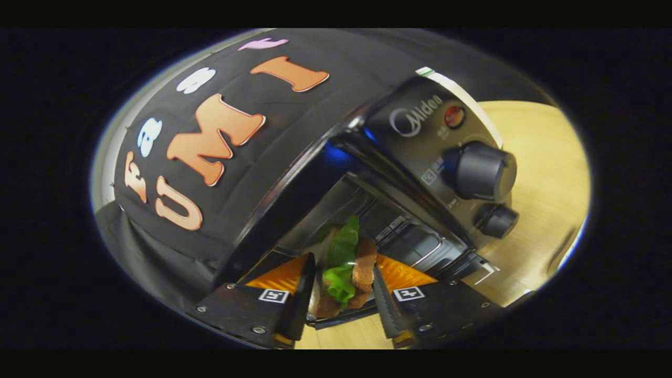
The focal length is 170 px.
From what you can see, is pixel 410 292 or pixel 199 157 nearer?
pixel 410 292

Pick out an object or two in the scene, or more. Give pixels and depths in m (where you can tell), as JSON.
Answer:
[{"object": "red lamp", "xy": [454, 117]}, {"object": "large knob", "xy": [484, 170]}, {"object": "black toaster oven", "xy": [415, 126], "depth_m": 0.078}, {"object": "smaller knob", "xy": [498, 221]}, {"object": "light wooden table", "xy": [546, 174]}, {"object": "black cloth wall", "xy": [173, 221]}]

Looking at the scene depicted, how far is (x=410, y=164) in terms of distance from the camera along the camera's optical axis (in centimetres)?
8.5

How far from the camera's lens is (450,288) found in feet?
0.21

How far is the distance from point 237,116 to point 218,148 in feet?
0.44

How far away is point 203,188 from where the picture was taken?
18.80 inches

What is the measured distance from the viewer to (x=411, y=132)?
79mm

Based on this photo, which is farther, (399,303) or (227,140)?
(227,140)

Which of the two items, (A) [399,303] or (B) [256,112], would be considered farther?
(B) [256,112]

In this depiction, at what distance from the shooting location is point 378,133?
0.250 ft

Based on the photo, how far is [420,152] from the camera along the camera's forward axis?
8.4 centimetres

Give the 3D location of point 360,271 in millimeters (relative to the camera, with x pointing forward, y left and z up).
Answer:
(107, -14, -60)

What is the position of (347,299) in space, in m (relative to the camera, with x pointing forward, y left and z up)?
(0.105, -0.005, -0.088)

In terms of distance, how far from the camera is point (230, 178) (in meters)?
0.49

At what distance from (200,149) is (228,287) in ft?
1.93

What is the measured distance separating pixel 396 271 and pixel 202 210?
0.71 m

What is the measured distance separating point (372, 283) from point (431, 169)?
9.5 centimetres

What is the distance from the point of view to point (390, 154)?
81mm
